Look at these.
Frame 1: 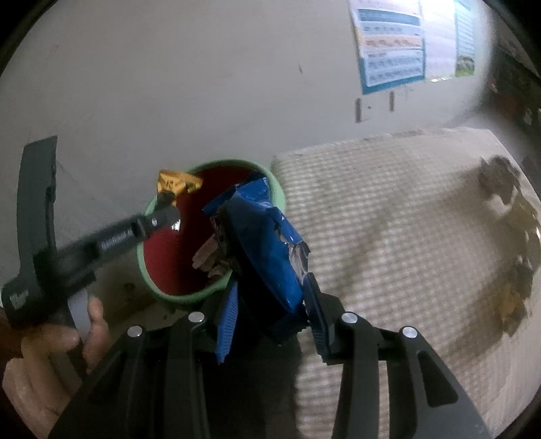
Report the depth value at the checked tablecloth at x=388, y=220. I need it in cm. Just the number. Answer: 22.3
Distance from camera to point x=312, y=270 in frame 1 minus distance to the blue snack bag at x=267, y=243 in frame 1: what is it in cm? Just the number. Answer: 11.3
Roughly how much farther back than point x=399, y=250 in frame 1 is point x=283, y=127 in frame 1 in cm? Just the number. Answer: 29.7
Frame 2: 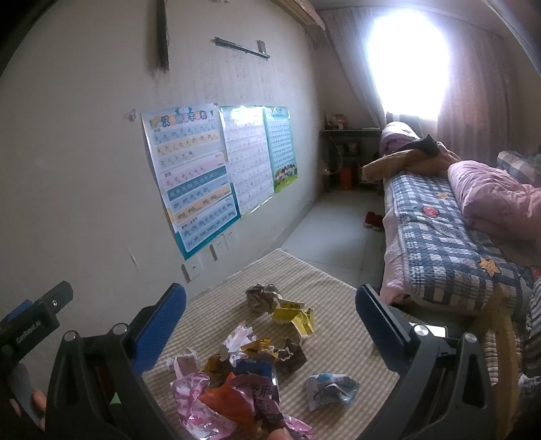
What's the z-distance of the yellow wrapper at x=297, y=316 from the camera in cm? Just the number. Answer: 37.9
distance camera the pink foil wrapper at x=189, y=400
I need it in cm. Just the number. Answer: 20.7
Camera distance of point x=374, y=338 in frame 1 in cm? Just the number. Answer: 6.3
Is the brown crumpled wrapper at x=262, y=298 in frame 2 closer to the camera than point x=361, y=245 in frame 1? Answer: no
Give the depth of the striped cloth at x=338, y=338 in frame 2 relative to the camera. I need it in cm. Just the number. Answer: 35.9
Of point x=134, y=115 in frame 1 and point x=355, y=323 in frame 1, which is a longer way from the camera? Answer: point x=134, y=115 in frame 1
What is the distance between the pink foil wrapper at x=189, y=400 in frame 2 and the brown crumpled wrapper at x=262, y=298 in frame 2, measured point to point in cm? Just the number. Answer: 26.5
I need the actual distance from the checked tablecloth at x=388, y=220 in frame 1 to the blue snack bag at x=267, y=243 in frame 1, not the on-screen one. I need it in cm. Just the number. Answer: 18.5
